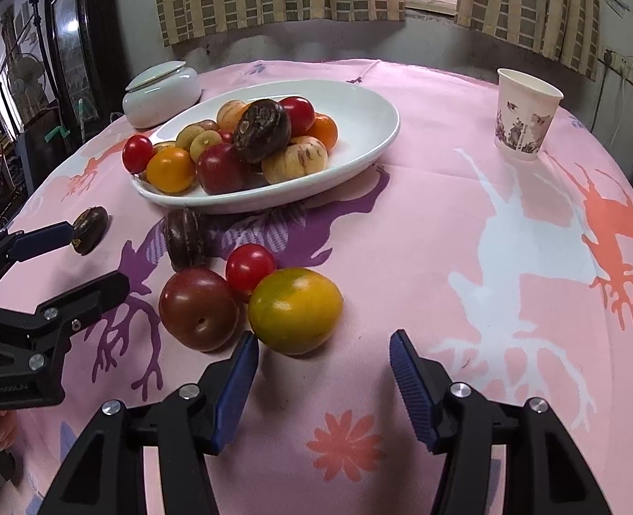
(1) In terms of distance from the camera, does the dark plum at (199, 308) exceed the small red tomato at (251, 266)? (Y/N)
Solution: N.
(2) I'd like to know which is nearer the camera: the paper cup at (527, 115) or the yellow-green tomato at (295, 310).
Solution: The yellow-green tomato is the nearer one.
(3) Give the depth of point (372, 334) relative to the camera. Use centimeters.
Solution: That's 13.3 cm.
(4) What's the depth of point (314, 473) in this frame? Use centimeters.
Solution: About 9.2 cm from the camera.
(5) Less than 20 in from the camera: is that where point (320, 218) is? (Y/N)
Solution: Y.
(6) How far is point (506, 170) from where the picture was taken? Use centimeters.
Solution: Somewhere near 20.6 cm.
